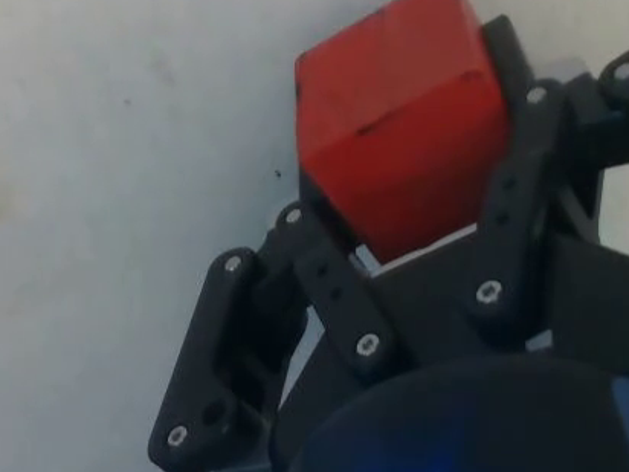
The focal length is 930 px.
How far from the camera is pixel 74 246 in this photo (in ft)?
1.150

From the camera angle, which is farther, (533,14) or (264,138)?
(264,138)

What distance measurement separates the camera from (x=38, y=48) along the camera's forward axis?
0.301 meters

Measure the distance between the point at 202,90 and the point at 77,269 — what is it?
94 millimetres

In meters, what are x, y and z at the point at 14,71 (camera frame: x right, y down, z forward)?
(-0.099, -0.054, 0.306)

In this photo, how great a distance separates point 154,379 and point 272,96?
0.476 ft

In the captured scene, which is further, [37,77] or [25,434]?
[25,434]

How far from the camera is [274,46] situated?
30.2 cm

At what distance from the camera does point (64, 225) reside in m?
0.344

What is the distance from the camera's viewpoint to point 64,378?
39.2cm

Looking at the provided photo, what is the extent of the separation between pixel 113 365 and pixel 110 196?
8.7 cm

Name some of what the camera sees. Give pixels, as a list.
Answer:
- red cube (400, 130)

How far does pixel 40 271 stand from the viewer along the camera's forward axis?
0.357 metres

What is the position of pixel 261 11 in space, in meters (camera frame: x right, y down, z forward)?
(-0.017, -0.071, 0.295)

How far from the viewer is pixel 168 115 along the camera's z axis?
0.317m

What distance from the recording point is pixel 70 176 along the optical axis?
0.331 m

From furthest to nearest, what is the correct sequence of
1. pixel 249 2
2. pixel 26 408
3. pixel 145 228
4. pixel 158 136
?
pixel 26 408
pixel 145 228
pixel 158 136
pixel 249 2

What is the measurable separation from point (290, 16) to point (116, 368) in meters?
0.174
